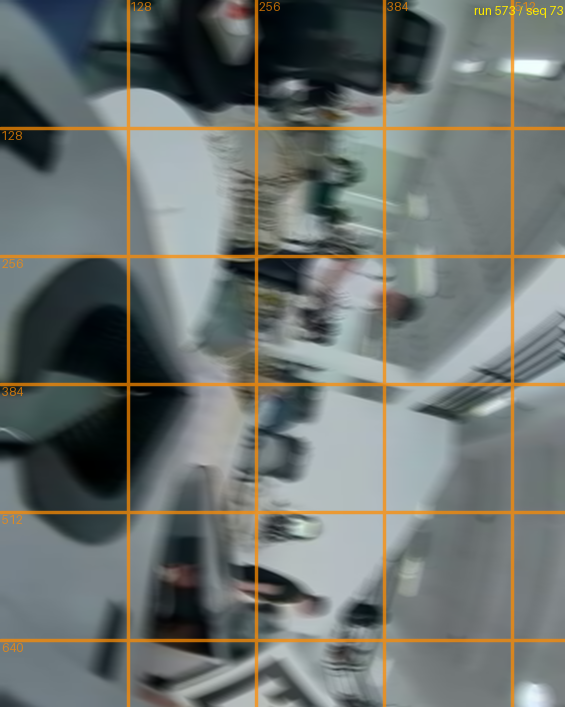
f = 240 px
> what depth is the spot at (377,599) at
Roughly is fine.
3.5 meters
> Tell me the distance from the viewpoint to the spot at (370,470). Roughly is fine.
3.2 meters
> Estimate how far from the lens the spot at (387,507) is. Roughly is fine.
3.0 meters
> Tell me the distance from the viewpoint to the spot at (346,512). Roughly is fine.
3.0 meters
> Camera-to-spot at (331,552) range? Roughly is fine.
2.7 meters
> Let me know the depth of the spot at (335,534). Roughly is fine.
2.8 meters
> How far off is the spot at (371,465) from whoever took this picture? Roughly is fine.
3.3 meters
